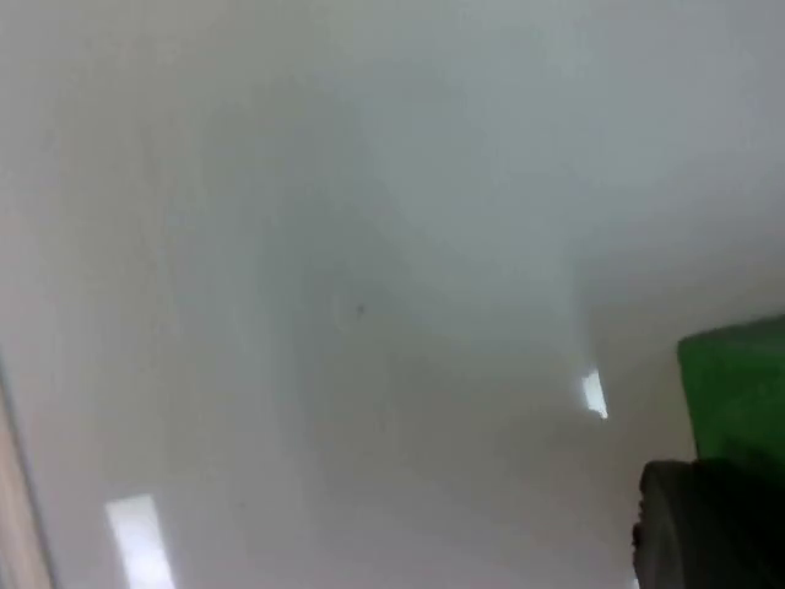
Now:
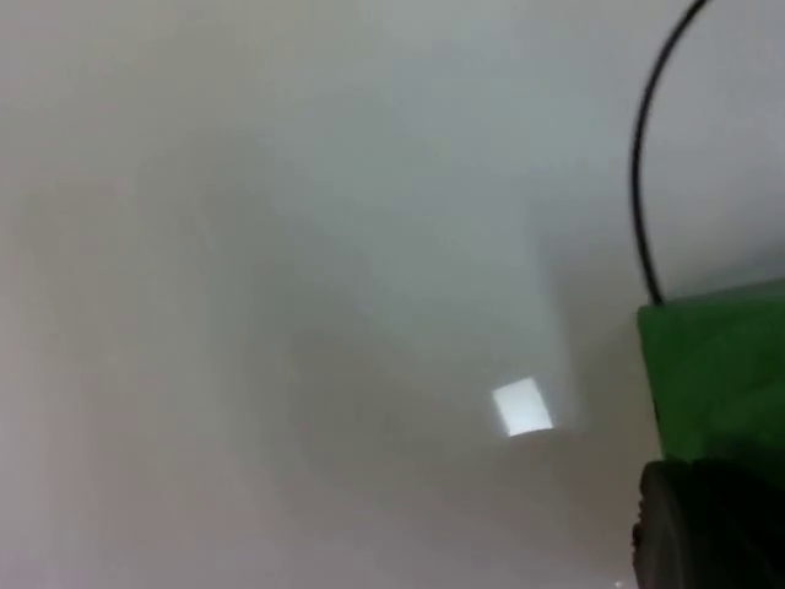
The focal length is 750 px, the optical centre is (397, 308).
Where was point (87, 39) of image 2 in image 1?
out of view
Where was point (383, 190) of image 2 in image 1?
out of view
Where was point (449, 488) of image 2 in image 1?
out of view
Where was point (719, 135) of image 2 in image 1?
out of view
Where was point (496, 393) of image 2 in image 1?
out of view
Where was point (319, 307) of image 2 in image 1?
out of view
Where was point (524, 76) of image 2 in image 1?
out of view
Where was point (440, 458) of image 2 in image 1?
out of view
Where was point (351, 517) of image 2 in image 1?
out of view
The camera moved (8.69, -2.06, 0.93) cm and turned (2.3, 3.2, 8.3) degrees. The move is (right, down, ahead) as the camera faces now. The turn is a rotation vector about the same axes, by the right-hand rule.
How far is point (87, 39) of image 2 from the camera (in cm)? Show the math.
In image 1: out of view, so can't triangulate
Depth: about 13.7 cm
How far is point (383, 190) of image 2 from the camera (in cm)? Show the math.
In image 1: out of view, so can't triangulate
Depth: about 14.2 cm
